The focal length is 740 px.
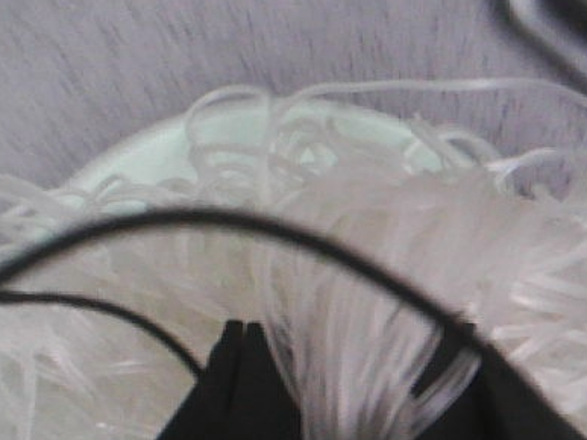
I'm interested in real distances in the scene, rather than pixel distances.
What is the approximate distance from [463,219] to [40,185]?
187mm

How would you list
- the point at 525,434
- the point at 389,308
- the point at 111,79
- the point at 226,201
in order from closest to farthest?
the point at 525,434, the point at 389,308, the point at 226,201, the point at 111,79

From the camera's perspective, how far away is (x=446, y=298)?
11.4cm

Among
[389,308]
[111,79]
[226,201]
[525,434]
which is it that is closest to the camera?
[525,434]

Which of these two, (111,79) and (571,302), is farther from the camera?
(111,79)

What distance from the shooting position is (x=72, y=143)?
0.27 meters

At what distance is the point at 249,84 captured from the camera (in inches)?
10.73

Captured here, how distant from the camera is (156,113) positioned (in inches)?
10.74

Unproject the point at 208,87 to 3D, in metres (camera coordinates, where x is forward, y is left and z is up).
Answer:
(0.274, 0.031, 0.048)

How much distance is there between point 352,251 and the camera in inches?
4.46

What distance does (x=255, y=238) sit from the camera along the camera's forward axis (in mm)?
143

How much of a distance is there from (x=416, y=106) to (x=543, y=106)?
4.5 centimetres

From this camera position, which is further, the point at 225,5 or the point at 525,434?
the point at 225,5

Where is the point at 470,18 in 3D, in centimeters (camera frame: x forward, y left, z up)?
(27.2, -6.6, 7.5)

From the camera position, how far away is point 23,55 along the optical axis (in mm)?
282

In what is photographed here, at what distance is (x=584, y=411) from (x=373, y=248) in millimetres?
57

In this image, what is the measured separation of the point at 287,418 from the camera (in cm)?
9.2

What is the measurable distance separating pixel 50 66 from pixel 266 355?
0.685 ft

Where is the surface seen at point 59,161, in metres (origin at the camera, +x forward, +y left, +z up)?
(0.270, 0.082, 0.021)

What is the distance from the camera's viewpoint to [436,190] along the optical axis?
12.5cm

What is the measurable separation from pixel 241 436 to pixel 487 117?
198mm

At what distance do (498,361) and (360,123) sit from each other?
16.4 centimetres

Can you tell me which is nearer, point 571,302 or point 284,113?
point 571,302
